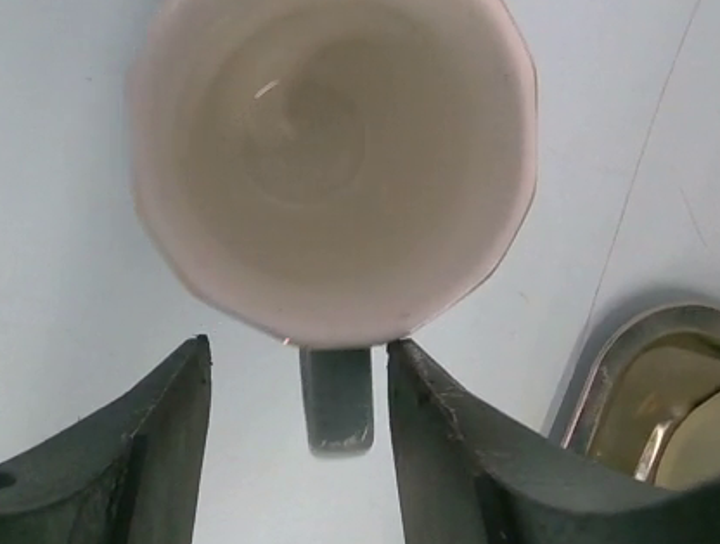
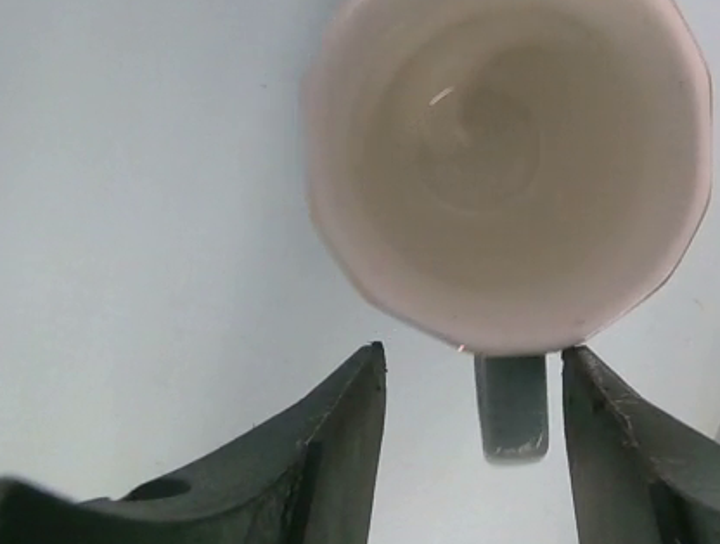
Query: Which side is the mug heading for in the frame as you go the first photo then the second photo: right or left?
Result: right
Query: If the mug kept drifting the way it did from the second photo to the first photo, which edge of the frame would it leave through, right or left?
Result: left
